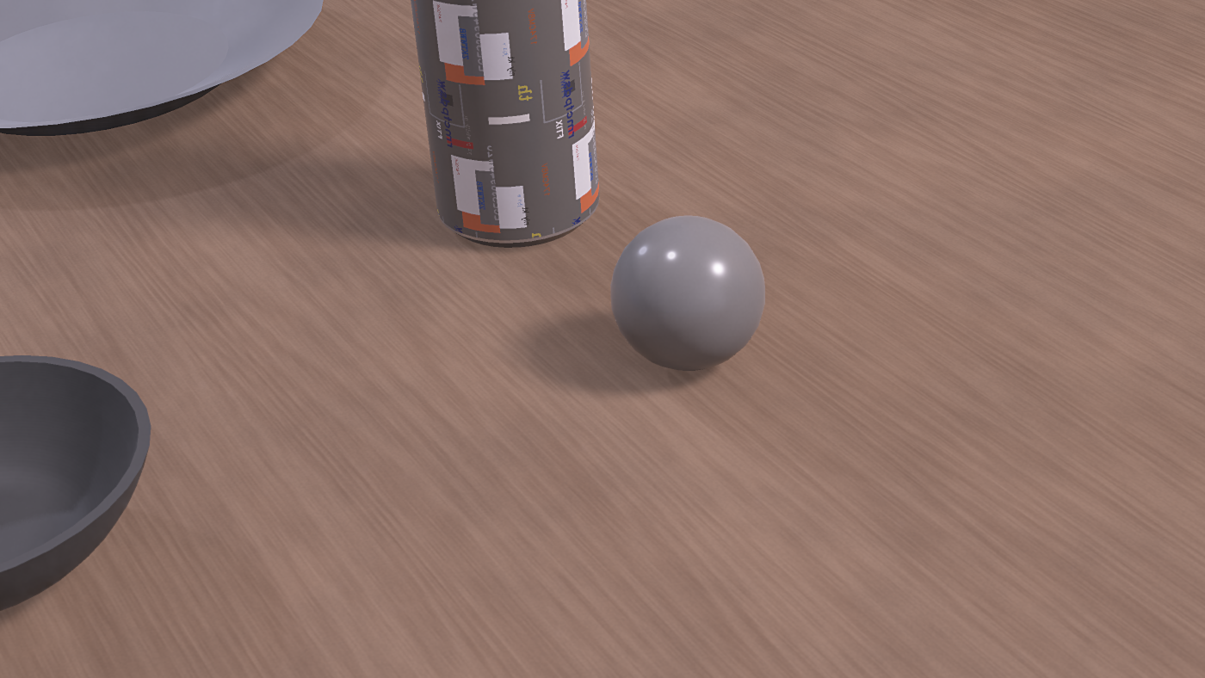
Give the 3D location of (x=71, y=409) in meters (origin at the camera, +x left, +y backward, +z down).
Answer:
(0.139, -0.456, 0.018)

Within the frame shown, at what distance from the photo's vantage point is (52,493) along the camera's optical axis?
451 mm

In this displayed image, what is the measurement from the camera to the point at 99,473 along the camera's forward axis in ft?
1.463

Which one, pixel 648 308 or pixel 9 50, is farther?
pixel 9 50

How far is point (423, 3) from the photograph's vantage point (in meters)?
0.515

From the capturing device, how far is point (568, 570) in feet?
1.375

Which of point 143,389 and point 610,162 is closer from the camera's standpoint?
point 143,389

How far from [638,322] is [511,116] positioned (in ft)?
0.300

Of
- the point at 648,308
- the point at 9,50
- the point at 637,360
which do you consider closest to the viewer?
the point at 648,308

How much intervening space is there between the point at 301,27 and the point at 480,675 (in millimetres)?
344

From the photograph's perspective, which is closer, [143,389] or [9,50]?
[143,389]

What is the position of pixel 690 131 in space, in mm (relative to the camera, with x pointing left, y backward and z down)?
(-31, -615, -73)

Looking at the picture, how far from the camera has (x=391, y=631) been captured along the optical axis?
1.328 feet

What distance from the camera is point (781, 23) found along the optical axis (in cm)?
69.1

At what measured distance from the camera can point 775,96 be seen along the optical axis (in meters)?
0.635

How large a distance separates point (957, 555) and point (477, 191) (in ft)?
0.657

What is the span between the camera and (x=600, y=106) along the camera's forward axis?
2.090ft

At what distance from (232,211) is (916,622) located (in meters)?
0.292

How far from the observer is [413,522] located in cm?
43.8

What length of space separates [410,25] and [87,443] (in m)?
0.308

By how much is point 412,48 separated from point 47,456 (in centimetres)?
28.6

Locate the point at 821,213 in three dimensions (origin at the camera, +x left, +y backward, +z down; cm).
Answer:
(-7.0, -56.0, -4.0)

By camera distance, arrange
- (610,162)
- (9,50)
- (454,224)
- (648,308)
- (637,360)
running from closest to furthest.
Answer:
(648,308) → (637,360) → (454,224) → (610,162) → (9,50)
